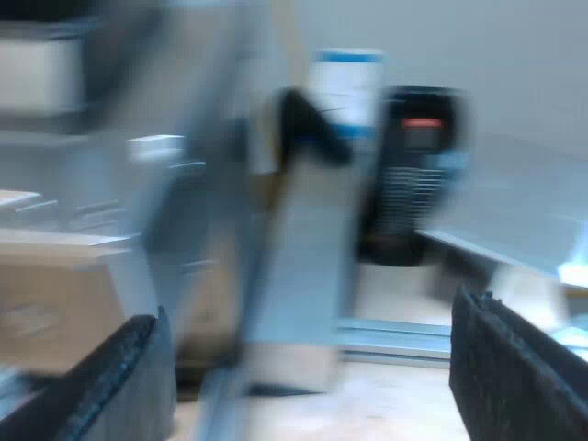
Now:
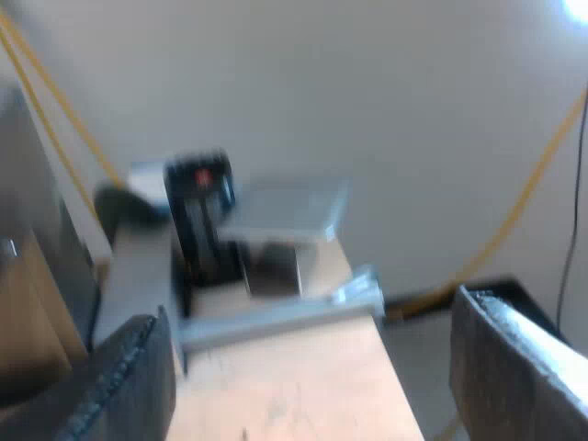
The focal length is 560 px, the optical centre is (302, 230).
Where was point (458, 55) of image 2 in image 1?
out of view
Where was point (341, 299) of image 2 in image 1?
hidden
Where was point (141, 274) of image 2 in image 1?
[312, 240]
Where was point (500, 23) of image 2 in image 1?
out of view
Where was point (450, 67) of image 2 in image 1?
out of view
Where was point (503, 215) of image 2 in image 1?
out of view
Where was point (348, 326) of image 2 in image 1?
hidden
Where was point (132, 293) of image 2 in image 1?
[301, 269]
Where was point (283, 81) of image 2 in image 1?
out of view
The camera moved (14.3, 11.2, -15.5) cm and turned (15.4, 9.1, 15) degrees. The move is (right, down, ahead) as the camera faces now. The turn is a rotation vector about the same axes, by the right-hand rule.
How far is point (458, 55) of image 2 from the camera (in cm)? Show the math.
Match in image 1: out of view, so can't triangulate
Depth by eye ~ 105.5 cm
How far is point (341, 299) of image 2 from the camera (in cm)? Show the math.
Match in image 1: hidden, so can't triangulate
Depth by eye ~ 66.6 cm
